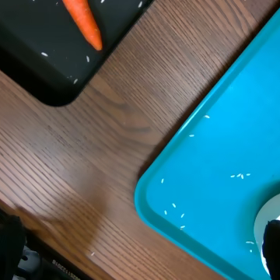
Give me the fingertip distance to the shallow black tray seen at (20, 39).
about 9.9in
